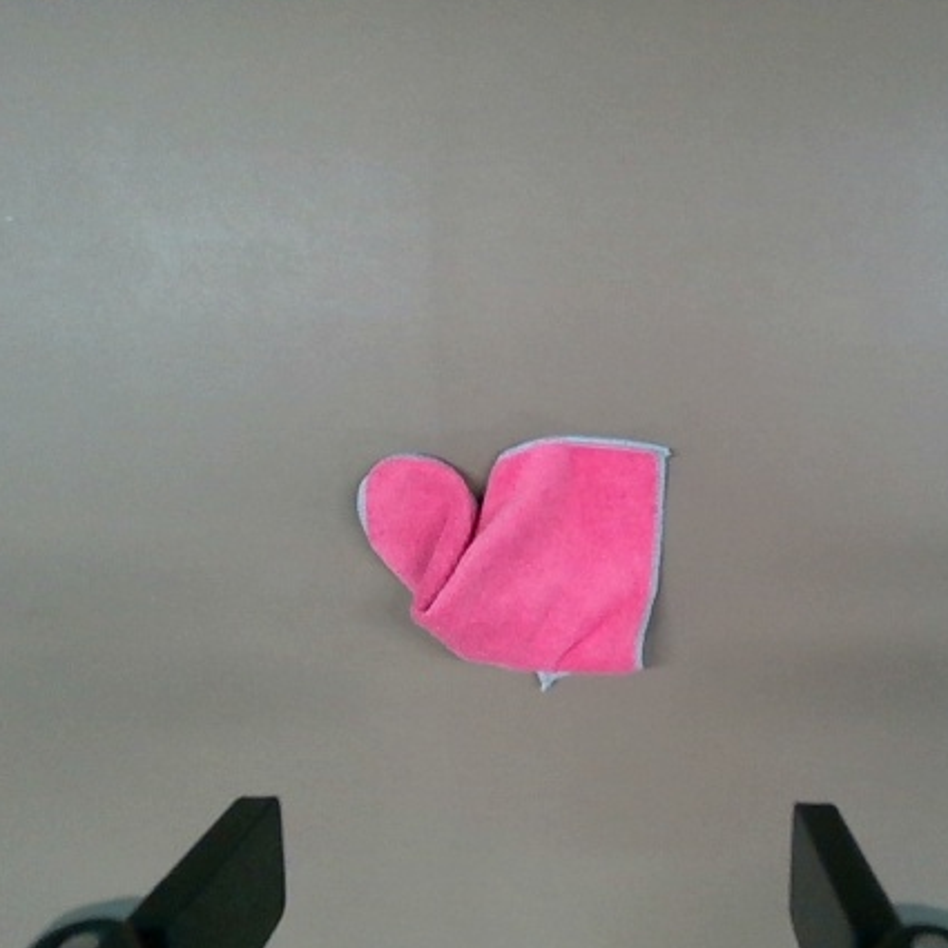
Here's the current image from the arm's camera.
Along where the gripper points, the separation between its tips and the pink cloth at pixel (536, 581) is 0.38 m.
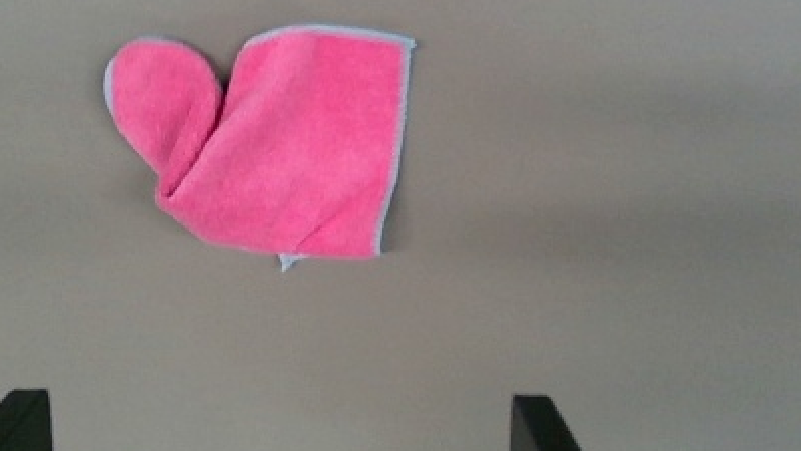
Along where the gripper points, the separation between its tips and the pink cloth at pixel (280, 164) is 0.34 m.
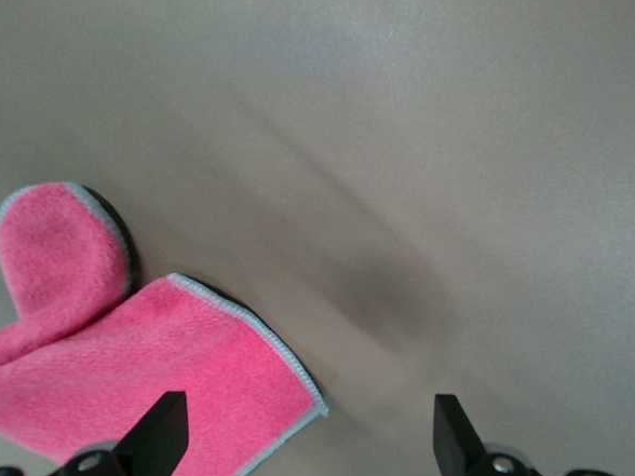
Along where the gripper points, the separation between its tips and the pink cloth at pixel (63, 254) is 0.06 m.
